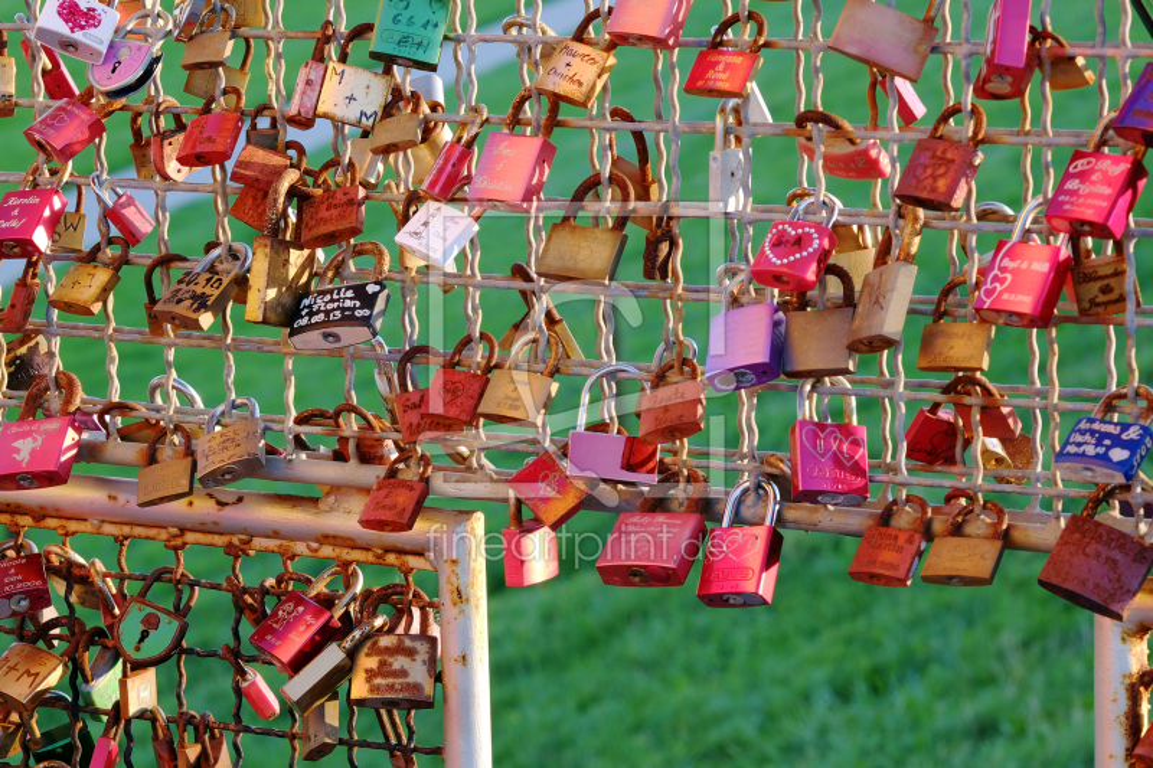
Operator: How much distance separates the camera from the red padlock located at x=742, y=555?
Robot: 85.4 cm
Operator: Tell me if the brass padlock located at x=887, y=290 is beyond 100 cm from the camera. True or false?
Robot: false
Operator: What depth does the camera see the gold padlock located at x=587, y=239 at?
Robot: 88.2 cm
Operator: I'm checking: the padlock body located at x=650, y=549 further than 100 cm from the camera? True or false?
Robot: false
